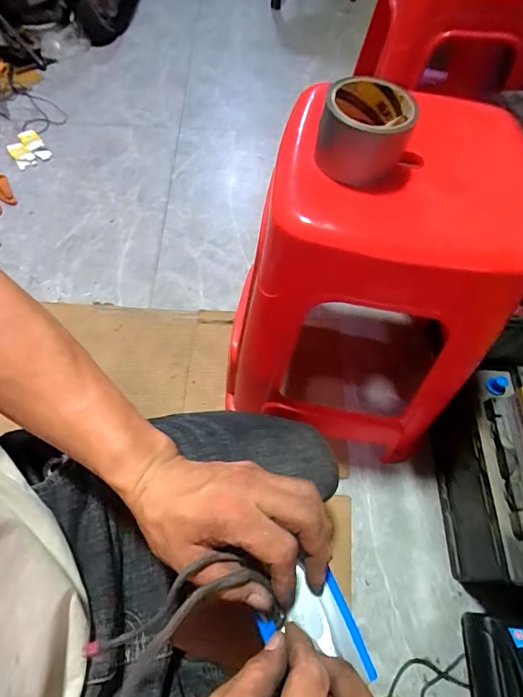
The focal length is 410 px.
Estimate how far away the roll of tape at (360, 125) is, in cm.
43.0
